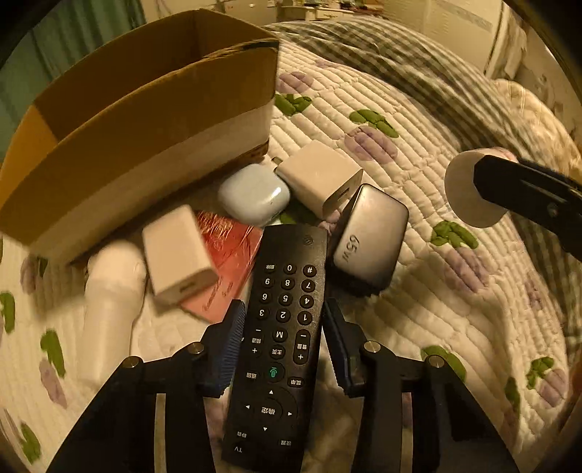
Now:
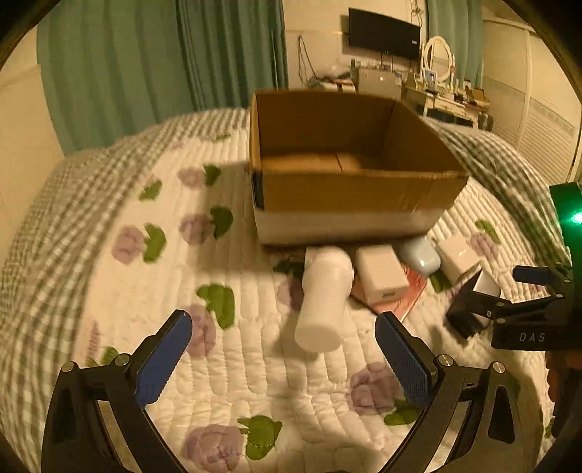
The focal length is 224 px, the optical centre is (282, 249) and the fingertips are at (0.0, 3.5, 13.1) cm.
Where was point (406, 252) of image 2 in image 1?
[223, 200]
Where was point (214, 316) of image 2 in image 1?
[53, 367]
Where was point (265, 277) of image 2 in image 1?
[77, 303]
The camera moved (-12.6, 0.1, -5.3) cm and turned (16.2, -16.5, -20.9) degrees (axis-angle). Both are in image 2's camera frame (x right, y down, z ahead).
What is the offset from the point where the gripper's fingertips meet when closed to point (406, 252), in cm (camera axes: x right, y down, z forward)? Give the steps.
Same point in image 1: (223, 200)
Lens distortion: too large to triangulate
Estimated depth: about 22.2 cm
Right of the camera: about 13.8 cm
Down from the camera: about 0.4 cm
Offset = (right, down, depth) - fingertips = (13.8, 0.4, 22.2) - (0.0, 3.5, 13.1) = (13.8, -3.1, 9.1) cm
Between the fingers? no
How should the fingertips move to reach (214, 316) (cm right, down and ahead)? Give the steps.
Same point in image 1: (53, 367)
Lens distortion: too large to triangulate
Estimated depth: about 17.3 cm
Right of the camera: about -5.7 cm
Down from the camera: about 5.6 cm
Offset = (right, down, depth) - fingertips = (-5.7, 5.6, 17.3) - (0.0, 3.5, 13.1) = (-5.7, 2.1, 4.2) cm
Between the fingers? no
